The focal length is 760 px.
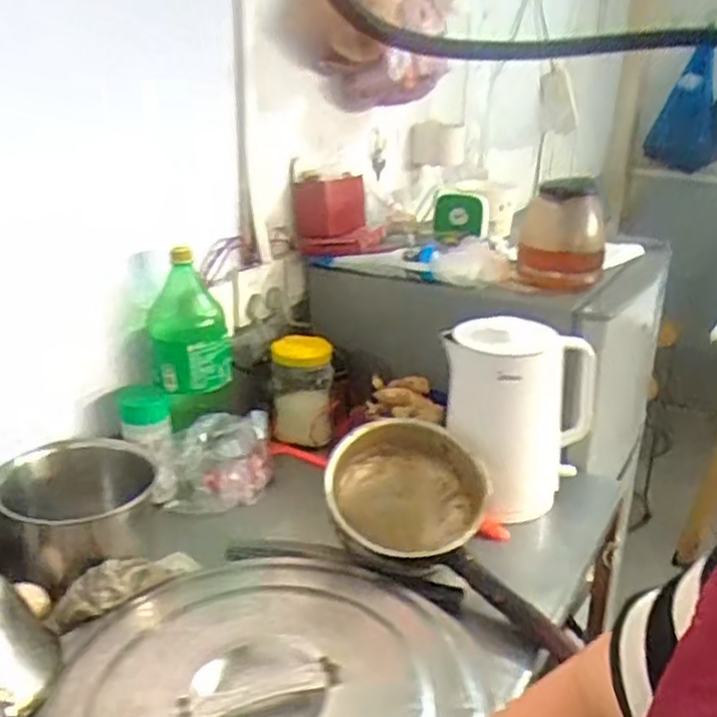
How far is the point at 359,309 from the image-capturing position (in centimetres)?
113.8

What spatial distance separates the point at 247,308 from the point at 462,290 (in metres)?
0.334

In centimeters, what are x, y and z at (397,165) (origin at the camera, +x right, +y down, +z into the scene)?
(7.7, -38.6, 151.3)

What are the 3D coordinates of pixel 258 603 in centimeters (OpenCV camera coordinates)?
(-10.3, 25.1, 78.0)

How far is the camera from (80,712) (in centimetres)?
65.3

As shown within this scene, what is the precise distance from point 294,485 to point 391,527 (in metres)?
0.178

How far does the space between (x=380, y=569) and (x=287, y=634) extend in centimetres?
16.4

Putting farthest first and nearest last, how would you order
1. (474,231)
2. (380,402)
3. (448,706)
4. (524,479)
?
(474,231) → (380,402) → (524,479) → (448,706)

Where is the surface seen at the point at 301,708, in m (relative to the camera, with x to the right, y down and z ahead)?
(-0.049, 0.302, 0.653)

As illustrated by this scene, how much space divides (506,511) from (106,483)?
1.689ft

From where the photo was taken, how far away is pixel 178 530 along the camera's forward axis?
0.986m

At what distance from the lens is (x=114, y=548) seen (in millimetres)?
861

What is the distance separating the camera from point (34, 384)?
1320mm

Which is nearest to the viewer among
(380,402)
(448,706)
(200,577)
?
(448,706)

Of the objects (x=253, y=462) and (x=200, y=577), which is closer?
(x=200, y=577)

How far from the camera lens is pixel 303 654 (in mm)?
700

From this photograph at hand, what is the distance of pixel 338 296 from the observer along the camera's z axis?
1121 millimetres

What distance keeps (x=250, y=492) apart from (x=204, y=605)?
0.272 meters

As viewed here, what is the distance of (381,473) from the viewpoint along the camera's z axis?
3.206 feet

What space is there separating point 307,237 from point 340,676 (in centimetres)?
73.4

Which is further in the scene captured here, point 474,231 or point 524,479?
point 474,231

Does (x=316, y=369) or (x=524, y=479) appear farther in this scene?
(x=316, y=369)

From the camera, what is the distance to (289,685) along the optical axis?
0.671m
